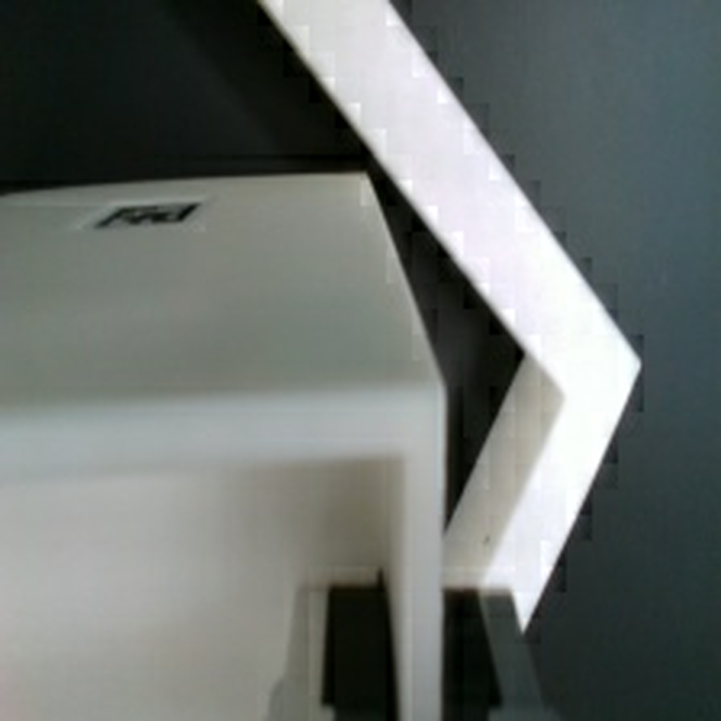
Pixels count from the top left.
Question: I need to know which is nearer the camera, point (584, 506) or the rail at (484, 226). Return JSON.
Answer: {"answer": "rail at (484, 226)"}

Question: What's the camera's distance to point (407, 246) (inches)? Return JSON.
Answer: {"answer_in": 7.1}

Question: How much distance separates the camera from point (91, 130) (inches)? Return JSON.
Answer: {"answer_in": 6.4}

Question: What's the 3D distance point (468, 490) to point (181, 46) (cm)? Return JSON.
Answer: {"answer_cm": 13.5}

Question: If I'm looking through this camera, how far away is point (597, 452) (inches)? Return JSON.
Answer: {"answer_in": 6.7}

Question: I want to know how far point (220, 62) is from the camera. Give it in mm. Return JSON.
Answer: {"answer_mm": 163}

